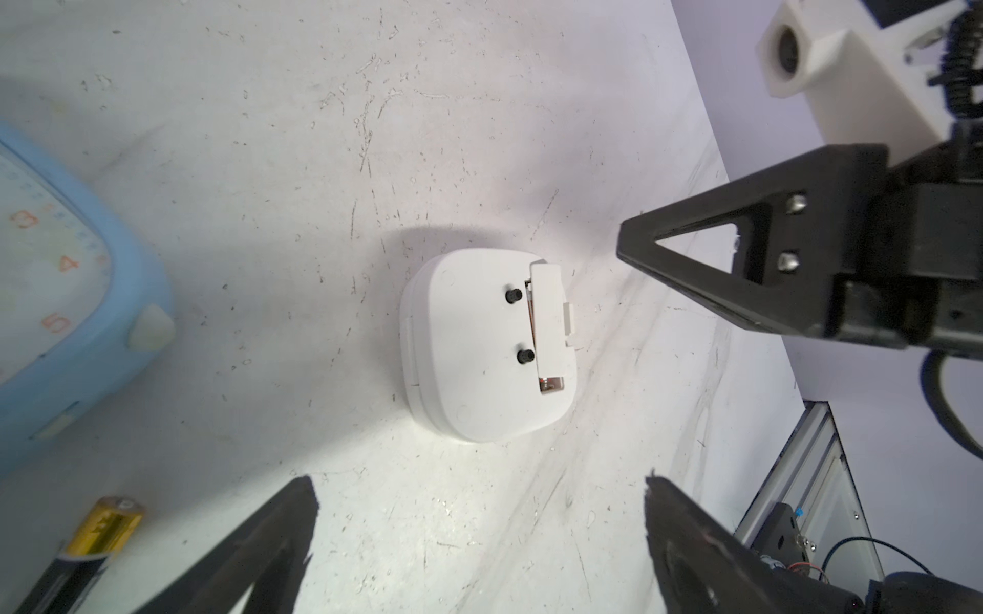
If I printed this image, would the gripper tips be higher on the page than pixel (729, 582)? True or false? true
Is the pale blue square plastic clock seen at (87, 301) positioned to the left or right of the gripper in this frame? left
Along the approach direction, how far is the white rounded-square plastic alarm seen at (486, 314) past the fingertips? 8.7cm
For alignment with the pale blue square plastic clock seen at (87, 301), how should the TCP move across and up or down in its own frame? 11.5cm to the left, 4.3cm up
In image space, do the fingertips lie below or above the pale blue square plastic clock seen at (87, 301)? below
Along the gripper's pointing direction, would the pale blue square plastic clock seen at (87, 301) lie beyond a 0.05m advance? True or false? false
